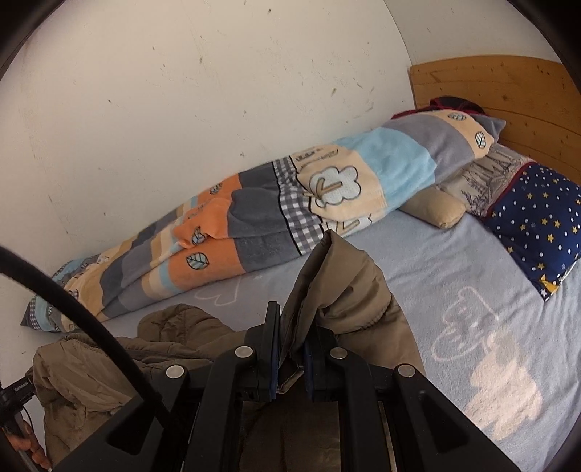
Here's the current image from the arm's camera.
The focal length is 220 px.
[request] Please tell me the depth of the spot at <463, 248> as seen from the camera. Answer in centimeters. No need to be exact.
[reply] roughly 31 centimeters
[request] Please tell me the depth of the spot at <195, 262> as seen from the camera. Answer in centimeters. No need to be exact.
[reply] roughly 44 centimeters
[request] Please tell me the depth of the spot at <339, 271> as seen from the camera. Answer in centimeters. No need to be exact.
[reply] roughly 10 centimeters
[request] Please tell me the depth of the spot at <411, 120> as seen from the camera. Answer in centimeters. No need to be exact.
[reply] roughly 39 centimeters
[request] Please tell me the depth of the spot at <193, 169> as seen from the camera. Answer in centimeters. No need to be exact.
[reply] roughly 74 centimeters
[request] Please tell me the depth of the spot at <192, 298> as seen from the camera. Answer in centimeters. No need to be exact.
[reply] roughly 46 centimeters
